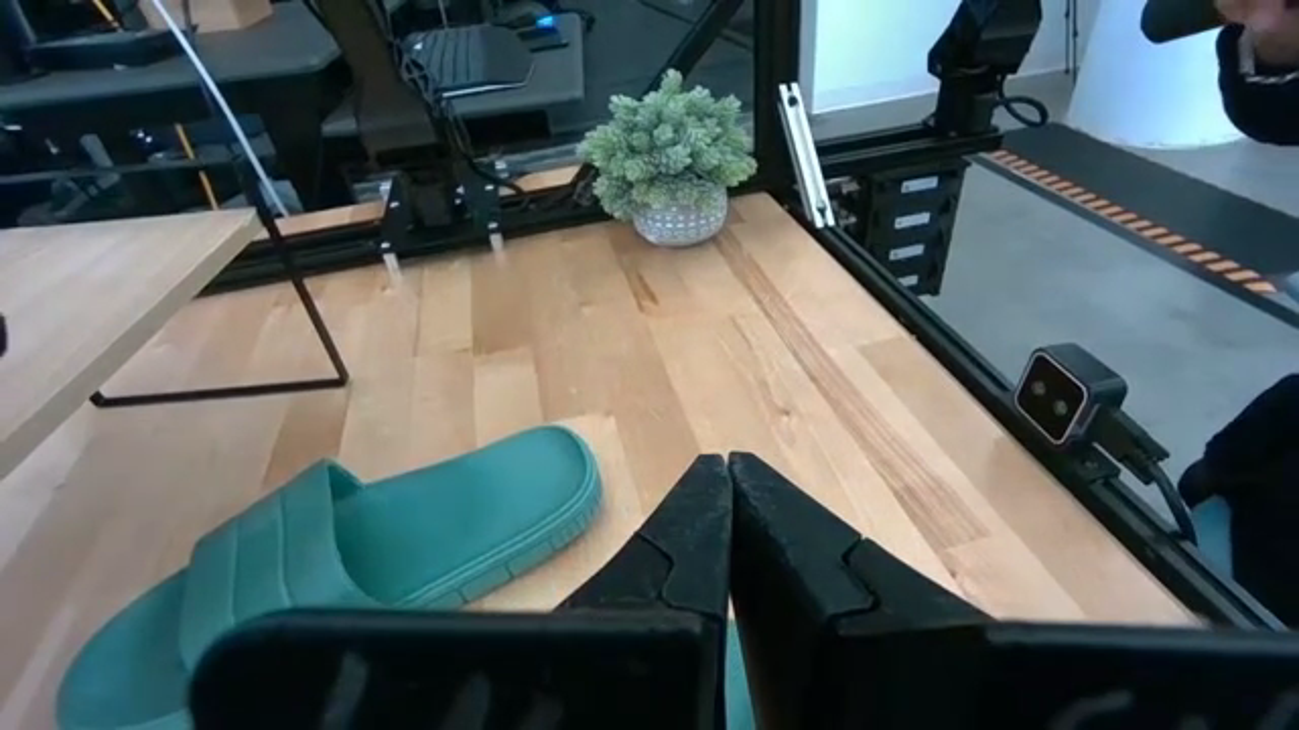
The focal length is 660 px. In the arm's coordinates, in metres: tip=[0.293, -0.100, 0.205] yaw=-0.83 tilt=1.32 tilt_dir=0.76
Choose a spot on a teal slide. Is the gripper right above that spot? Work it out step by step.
Teal slide: pixel (386, 538)
Going straight down, the gripper lands: below the picture
Error right in the picture ≈ -0.174 m
Error up in the picture ≈ 0.164 m
Picture right, in the arm's axes = (cos(yaw), sin(yaw)) = (cos(-0.83), sin(-0.83)) = (0.675, -0.738)
Picture up, in the arm's axes = (-sin(yaw), cos(yaw)) = (0.738, 0.675)
Move = error right × picture right + error up × picture up = -0.174 × (0.675, -0.738) + 0.164 × (0.738, 0.675) = (0.004, 0.239) m
New position = tip + move = (0.293, -0.100) + (0.004, 0.239) = (0.297, 0.139) m
Distance to move = √(0.004² + 0.239²) = 0.239 m
Lined up (within 0.02 m)? 0.239 ≥ 0.02, so no
